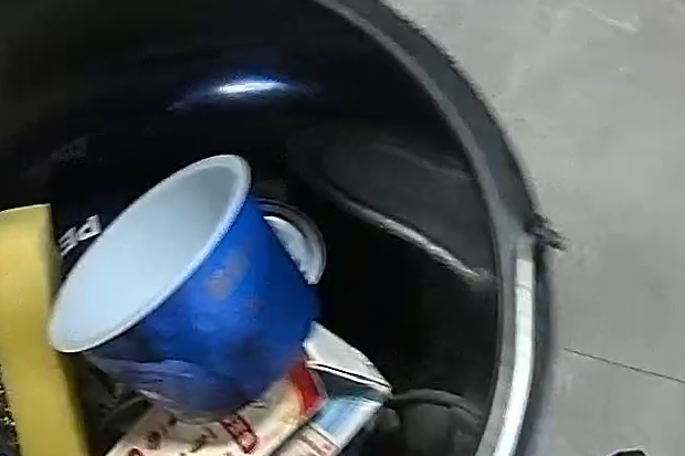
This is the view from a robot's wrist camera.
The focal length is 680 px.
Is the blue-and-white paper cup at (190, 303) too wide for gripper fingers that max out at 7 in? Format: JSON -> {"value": false}
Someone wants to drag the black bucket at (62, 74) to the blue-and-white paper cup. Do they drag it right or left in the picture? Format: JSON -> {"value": "right"}
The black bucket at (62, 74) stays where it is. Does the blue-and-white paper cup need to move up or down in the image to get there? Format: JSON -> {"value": "up"}
